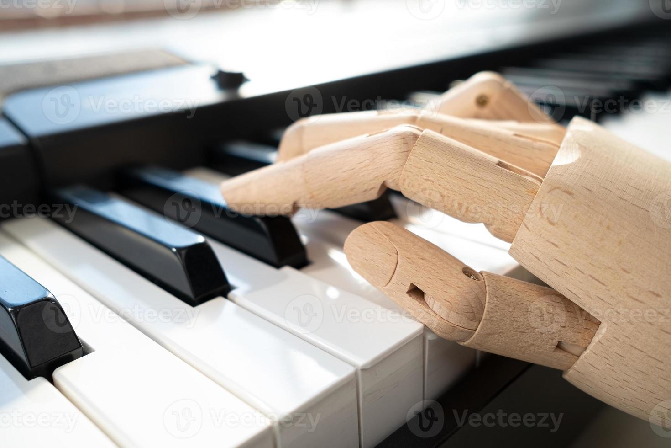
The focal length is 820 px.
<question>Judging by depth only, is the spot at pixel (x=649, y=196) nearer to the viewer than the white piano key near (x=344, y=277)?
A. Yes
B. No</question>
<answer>A. Yes</answer>
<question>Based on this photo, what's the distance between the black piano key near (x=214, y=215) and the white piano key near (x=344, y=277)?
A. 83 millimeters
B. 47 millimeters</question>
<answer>B. 47 millimeters</answer>
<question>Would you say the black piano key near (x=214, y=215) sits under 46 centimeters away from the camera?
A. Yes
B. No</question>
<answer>A. Yes</answer>
